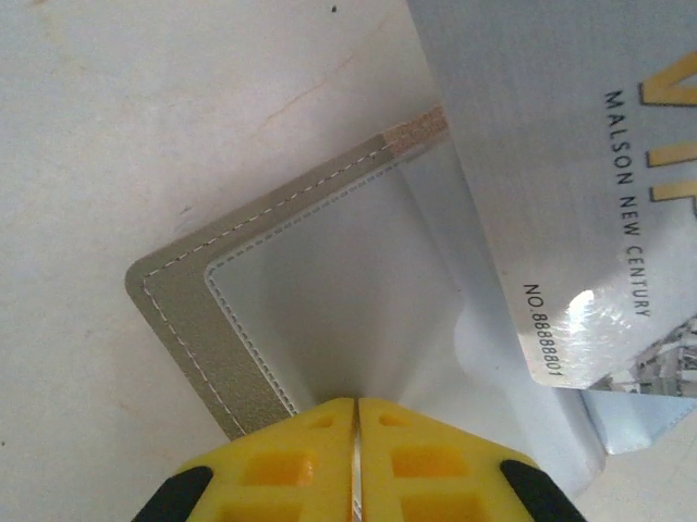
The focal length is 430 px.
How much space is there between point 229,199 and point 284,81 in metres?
0.028

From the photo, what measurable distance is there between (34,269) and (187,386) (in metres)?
0.038

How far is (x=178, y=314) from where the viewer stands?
87 millimetres

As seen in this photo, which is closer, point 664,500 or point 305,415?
point 305,415

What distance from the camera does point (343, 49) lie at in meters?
0.092

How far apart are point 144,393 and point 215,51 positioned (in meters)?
0.072

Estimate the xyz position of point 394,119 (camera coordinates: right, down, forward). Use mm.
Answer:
(10, -32, 96)

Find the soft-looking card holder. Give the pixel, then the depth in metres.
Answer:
(328, 295), 0.094 metres

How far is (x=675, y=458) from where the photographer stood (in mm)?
126

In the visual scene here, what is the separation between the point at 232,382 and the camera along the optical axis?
0.091 metres

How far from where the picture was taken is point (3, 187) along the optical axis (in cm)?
7.9

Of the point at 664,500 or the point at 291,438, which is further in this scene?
the point at 664,500

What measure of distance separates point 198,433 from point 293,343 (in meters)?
0.028

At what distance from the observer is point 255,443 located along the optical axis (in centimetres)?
7.0

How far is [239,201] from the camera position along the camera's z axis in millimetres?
90

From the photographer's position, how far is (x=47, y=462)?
0.085 m

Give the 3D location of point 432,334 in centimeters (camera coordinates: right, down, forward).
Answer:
(2.0, 1.7, 10.0)
